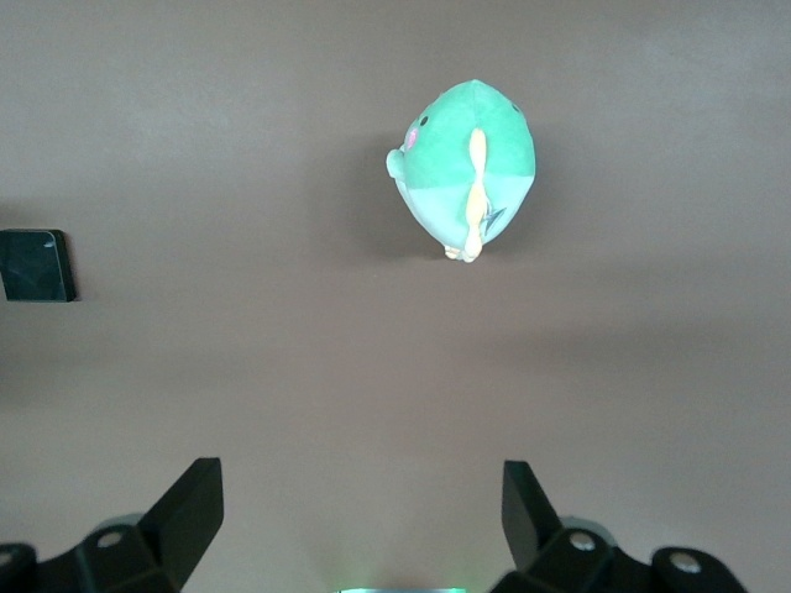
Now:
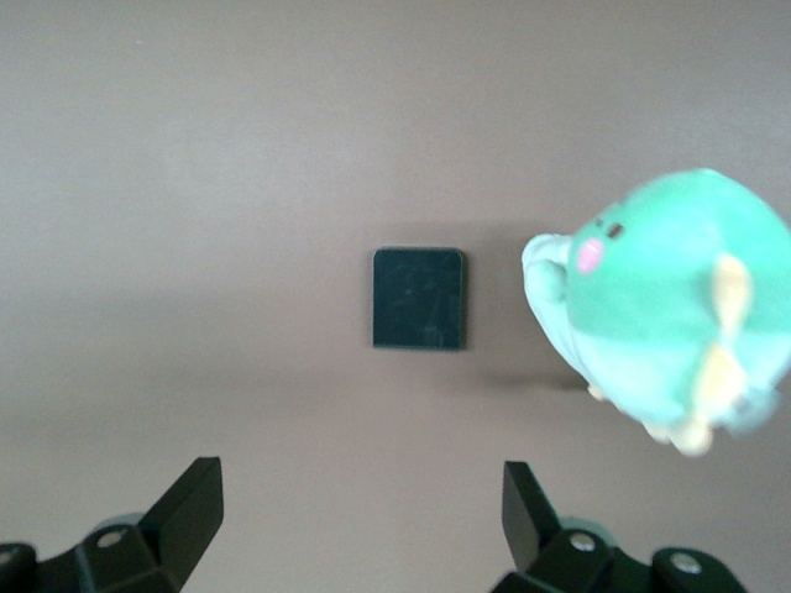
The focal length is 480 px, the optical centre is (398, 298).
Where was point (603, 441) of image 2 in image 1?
[463, 296]
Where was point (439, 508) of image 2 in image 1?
[349, 356]
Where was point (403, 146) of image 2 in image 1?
[305, 76]
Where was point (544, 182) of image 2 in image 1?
[410, 102]
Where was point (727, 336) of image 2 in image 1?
[478, 176]
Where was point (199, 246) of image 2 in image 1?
[149, 160]
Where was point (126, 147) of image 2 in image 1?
[80, 78]
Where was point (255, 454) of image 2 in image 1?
[205, 325]
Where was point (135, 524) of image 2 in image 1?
on the gripper
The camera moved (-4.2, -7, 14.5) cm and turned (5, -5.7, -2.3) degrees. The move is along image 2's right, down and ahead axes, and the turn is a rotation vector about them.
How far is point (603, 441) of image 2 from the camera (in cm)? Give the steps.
In image 1: (463, 296)
Lens distortion: small
Corrected for the turn = (463, 296) rotated by (-5, 5.7, 2.3) degrees = (512, 342)
Disparity in y = 342 - 441 = -99 px
Pixels from centre = 342 - 298 = 44 px
Depth = (focal length * move down - pixels from centre * move ahead) / disparity = (480 * (-7) - 44 * 14.5) / (-99) = (-3360 - 638) / (-99) = -3998 / (-99) = 40.4 cm
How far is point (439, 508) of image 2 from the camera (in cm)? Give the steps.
In image 1: (349, 356)
Lens distortion: small
Corrected for the turn = (349, 356) rotated by (-5, 5.7, 2.3) degrees = (393, 398)
Disparity in y = 398 - 508 = -110 px
Pixels from centre = 398 - 298 = 100 px
Depth = (focal length * move down - pixels from centre * move ahead) / disparity = (480 * (-7) - 100 * 14.5) / (-110) = (-3360 - 1450) / (-110) = -4810 / (-110) = 43.7 cm
